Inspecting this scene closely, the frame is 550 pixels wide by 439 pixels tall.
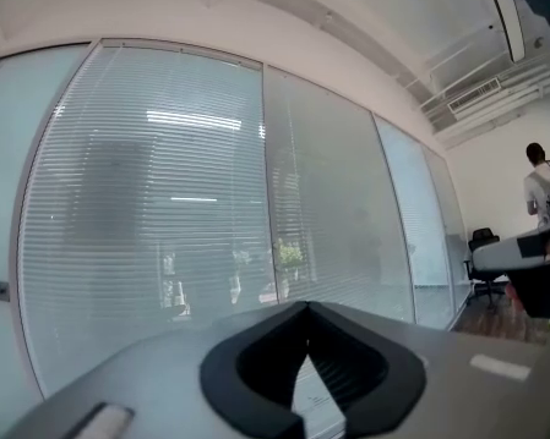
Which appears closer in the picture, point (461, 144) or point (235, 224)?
point (235, 224)

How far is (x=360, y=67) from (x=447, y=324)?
2817 millimetres

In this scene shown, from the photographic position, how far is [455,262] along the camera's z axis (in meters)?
1.412

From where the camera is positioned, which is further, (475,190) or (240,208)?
(475,190)

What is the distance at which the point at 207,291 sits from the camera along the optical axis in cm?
61.9

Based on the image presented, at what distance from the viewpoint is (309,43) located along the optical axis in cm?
124.2

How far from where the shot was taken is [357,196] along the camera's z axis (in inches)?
39.00

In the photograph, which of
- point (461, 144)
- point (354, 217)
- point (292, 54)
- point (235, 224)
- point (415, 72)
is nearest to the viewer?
point (235, 224)

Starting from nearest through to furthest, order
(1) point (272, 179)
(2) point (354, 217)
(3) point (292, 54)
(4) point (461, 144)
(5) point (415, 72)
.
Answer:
(1) point (272, 179)
(2) point (354, 217)
(3) point (292, 54)
(5) point (415, 72)
(4) point (461, 144)

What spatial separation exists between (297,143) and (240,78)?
497 millimetres

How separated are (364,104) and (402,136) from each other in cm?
55.7

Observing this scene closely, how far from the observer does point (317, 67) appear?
1173 mm

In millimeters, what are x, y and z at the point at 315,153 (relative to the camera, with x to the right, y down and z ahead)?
(211, -360, 943)

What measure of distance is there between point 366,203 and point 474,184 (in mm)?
2491

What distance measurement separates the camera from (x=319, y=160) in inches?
37.07

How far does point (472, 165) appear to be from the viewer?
69.56 inches

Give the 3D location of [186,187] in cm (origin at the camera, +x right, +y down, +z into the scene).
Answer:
(-33.3, -11.7, 67.5)

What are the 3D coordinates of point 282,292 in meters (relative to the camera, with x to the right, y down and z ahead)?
(0.024, 0.293, 0.709)

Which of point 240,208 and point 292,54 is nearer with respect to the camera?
point 240,208

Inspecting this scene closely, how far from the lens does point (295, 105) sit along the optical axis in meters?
0.979

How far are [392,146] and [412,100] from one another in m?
1.704

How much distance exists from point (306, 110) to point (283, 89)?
0.626 feet

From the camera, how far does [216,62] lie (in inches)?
33.26
